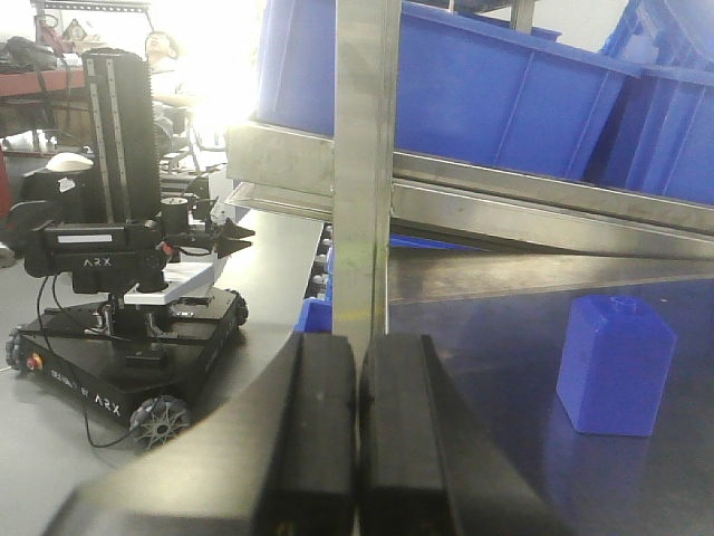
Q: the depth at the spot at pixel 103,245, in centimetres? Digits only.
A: 122.6
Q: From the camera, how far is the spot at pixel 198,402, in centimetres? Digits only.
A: 151.3
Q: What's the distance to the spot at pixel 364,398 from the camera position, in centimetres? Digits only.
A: 9.1
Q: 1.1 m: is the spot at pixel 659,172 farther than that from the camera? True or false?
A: False.
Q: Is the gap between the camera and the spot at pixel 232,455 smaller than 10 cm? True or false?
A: True.
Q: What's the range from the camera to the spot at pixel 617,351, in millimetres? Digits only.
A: 291
